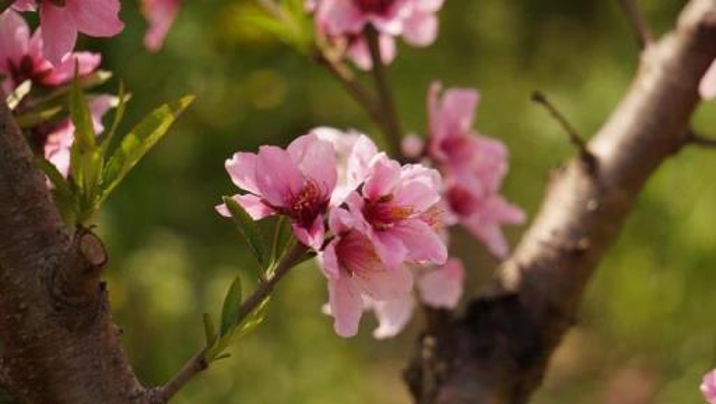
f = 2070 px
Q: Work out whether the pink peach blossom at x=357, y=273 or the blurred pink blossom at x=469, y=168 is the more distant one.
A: The blurred pink blossom
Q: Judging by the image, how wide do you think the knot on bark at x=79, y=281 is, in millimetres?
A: 14 millimetres
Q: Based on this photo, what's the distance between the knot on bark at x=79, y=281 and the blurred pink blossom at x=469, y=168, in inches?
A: 9.9 inches
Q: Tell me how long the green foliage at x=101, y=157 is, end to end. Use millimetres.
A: 44 millimetres
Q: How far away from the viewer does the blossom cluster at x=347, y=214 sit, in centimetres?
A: 53.3 centimetres
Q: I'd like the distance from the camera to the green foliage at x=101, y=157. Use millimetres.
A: 535 millimetres
